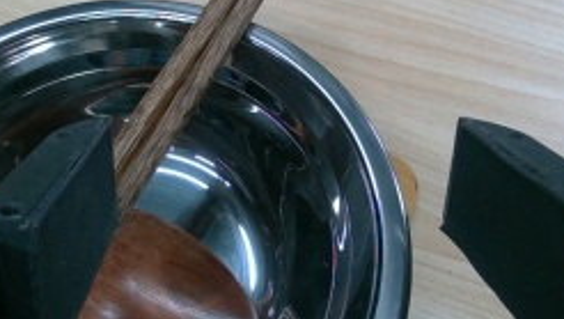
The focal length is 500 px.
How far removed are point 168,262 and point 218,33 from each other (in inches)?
2.52

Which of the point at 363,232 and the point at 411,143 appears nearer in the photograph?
the point at 363,232

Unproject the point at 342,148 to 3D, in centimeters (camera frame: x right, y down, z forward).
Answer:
(1.5, -0.3, 13.0)

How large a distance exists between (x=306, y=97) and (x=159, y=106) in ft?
0.134

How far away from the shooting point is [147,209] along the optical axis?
15.3 cm

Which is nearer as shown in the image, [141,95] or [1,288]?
[1,288]

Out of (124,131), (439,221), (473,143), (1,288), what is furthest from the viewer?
(439,221)

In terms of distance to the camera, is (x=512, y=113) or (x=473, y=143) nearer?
(x=473, y=143)

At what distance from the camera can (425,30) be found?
8.72 inches

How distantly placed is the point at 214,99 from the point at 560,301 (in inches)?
4.05

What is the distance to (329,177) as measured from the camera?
133 millimetres

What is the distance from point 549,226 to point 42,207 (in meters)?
0.071

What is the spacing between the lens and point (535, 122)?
20.2cm

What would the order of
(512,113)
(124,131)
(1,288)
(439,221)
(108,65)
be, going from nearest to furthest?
(1,288)
(124,131)
(108,65)
(439,221)
(512,113)

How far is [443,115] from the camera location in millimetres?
199

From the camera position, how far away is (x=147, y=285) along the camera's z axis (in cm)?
13.0

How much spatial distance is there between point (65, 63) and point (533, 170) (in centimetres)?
12.4

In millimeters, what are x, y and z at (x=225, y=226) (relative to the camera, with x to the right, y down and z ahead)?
(-18, 20, 156)

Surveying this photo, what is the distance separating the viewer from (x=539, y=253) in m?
0.078

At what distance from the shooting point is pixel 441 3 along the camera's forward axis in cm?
23.2

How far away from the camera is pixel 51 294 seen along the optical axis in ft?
0.217

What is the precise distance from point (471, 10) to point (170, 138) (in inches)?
6.82

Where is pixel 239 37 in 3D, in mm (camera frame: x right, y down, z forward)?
(-12, -34, 137)
